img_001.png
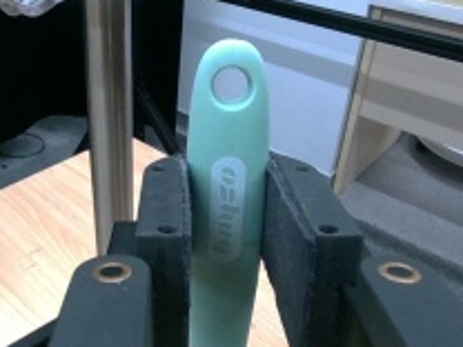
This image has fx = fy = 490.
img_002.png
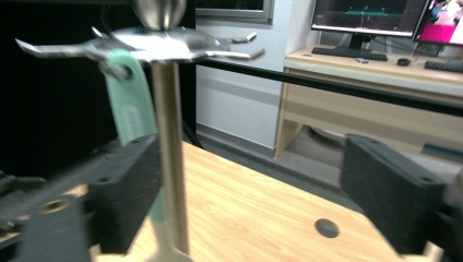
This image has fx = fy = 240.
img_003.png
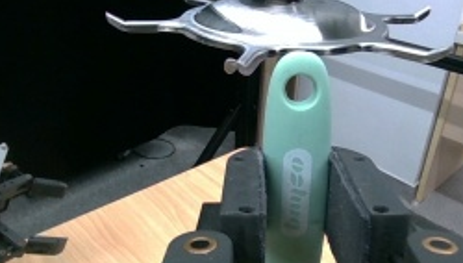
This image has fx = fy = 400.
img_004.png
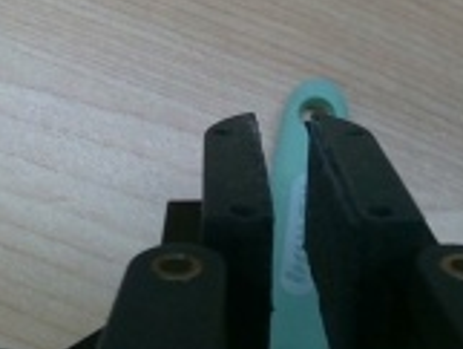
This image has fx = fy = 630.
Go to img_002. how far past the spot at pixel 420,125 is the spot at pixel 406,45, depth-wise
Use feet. around 1.3 ft
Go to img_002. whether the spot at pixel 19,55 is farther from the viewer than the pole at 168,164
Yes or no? yes
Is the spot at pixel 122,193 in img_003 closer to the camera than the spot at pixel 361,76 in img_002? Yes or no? no
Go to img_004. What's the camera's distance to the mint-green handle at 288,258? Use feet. around 0.4 ft
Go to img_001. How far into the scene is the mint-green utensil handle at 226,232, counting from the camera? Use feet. around 0.3 ft
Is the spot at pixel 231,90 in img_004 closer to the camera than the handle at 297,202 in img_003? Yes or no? no
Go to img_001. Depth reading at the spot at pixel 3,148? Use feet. around 6.3 ft
